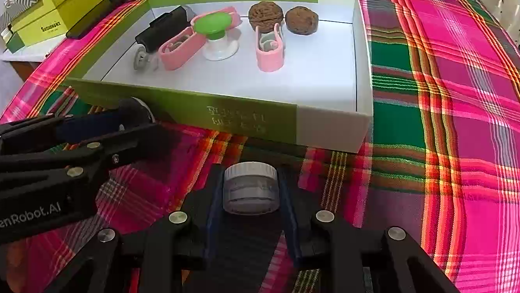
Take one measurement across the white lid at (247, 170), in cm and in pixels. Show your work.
Physical size ≈ 2.4 cm
Opposite edges: (225, 170), (276, 171)
Size in the image = √((276 − 225)² + (171 − 170)²) = 51 px
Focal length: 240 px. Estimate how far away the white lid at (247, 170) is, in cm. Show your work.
Depth = focal length × physical size / size in the image = 240 × 2.4 / 51 = 11.3 cm
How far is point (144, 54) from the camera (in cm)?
20.3
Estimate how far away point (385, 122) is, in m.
0.137
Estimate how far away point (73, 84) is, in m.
0.174
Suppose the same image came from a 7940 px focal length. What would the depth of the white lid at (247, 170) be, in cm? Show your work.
Depth = focal length × physical size / size in the image = 7940 × 2.4 / 51 = 373.6 cm
